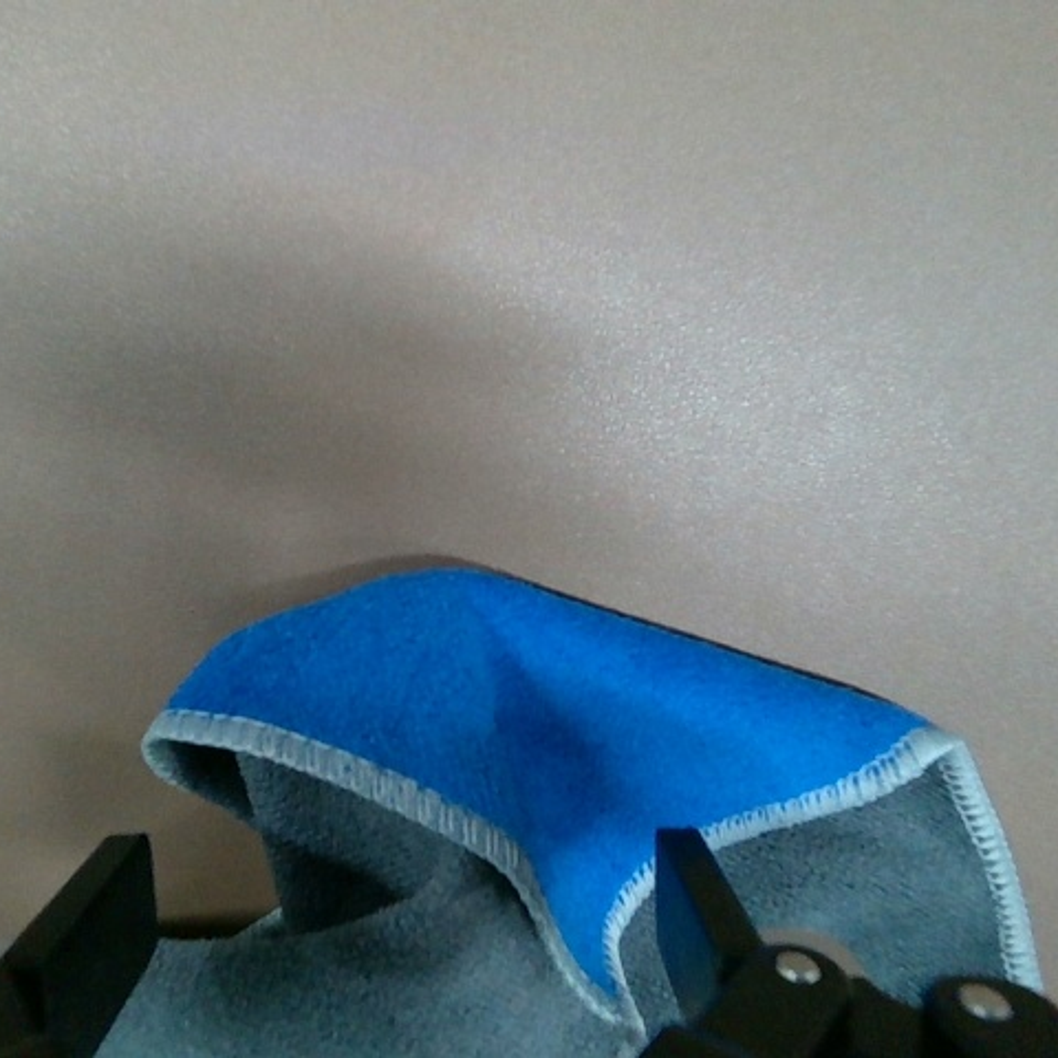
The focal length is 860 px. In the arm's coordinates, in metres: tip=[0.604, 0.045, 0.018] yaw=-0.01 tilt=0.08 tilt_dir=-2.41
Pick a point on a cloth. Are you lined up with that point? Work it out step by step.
Cloth: at (455, 750)
Spot straight below the gripper: (407, 842)
Gap right in the picture ≈ 0.010 m
Gap up in the picture ≈ 0.025 m
Picture right, in the arm's axes = (cos(yaw), sin(yaw)) = (cos(-0.01), sin(-0.01)) = (1.000, -0.010)
Picture up, in the arm's axes = (-sin(yaw), cos(yaw)) = (0.010, 1.000)
Move = gap right * picture right + gap up * picture up = 0.010 * (1.000, -0.010) + 0.025 * (0.010, 1.000) = (0.010, 0.025) m
Goal = tip + move = (0.604, 0.045) + (0.010, 0.025) = (0.614, 0.070) m
Distance to move = sqrt(0.010^2 + 0.025^2) = 0.027 m
Lined up (within 0.02 m)? 0.027 >= 0.02, so no
